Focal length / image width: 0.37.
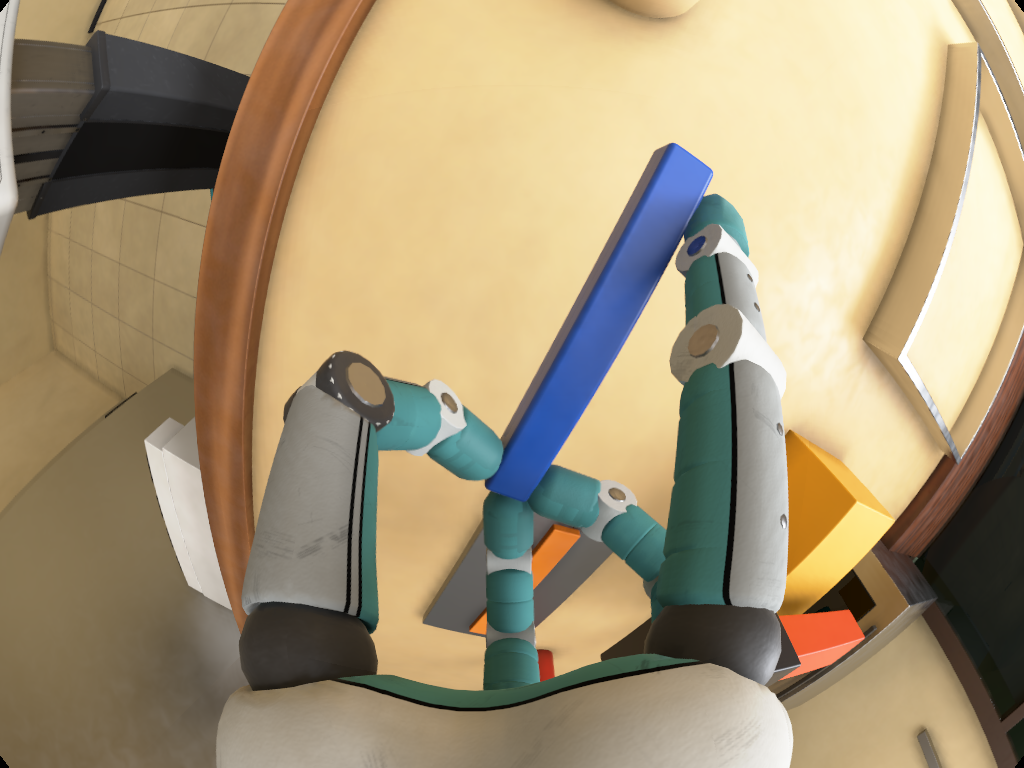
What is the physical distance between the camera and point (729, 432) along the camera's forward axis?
4.8 cm

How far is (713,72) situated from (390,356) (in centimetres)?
36.4

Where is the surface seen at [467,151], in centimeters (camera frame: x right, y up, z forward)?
(-3.2, 16.8, 23.9)

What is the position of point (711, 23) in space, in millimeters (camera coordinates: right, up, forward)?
(163, 295, 180)

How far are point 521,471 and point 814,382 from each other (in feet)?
1.303

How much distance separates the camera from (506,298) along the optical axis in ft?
0.953

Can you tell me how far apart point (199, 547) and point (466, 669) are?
60.8 centimetres

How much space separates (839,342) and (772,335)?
0.361 feet

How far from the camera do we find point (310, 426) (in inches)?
2.23

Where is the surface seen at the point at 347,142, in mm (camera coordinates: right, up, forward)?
(-124, 182, 229)

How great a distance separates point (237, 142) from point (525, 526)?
333 mm

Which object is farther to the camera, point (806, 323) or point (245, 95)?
point (806, 323)

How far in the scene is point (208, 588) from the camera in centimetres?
63.6

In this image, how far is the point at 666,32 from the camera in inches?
7.46

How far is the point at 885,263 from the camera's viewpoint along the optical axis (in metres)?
0.266

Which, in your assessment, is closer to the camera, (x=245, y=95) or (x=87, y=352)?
(x=245, y=95)

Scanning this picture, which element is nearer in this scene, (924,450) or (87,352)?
(924,450)

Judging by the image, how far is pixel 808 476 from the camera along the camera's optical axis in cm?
31.0

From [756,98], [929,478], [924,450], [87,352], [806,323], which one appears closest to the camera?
[756,98]

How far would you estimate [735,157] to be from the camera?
0.236 m

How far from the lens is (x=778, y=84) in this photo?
0.654ft

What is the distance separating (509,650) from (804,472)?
0.377 meters

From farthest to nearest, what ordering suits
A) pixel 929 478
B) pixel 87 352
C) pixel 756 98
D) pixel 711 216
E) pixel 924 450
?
pixel 87 352, pixel 929 478, pixel 924 450, pixel 756 98, pixel 711 216
